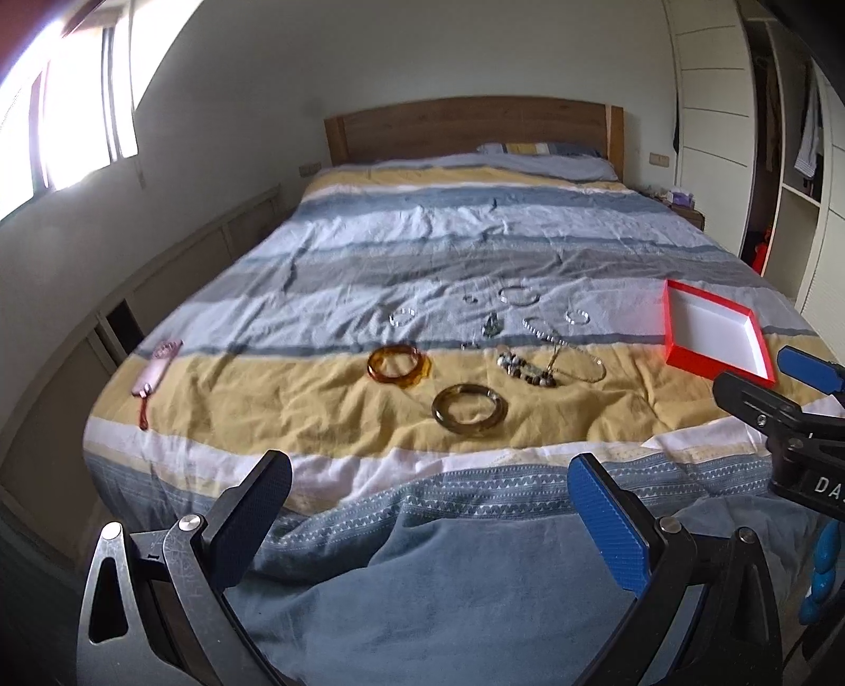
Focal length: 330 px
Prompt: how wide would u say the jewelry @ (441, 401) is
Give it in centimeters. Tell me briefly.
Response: The true width of the jewelry @ (441, 401) is 8 centimetres.

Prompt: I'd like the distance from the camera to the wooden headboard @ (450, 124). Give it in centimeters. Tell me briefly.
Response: The depth of the wooden headboard @ (450, 124) is 156 centimetres.

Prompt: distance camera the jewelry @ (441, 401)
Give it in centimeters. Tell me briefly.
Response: The depth of the jewelry @ (441, 401) is 37 centimetres.

